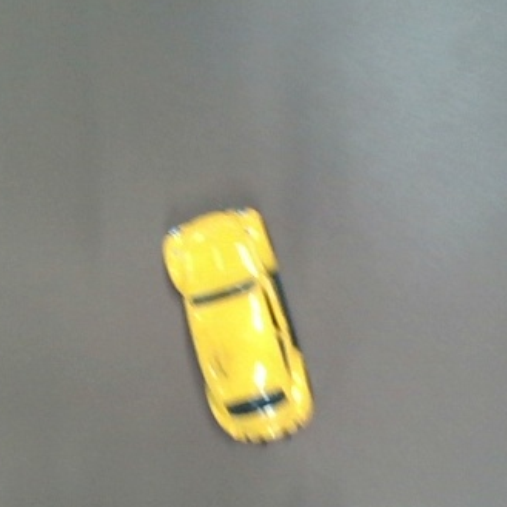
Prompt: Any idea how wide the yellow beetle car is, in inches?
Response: It's about 1.6 inches across.

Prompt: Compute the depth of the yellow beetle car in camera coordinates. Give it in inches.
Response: It's roughly 9.8 inches from the lens.

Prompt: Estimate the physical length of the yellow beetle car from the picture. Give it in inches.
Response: around 4.0 inches

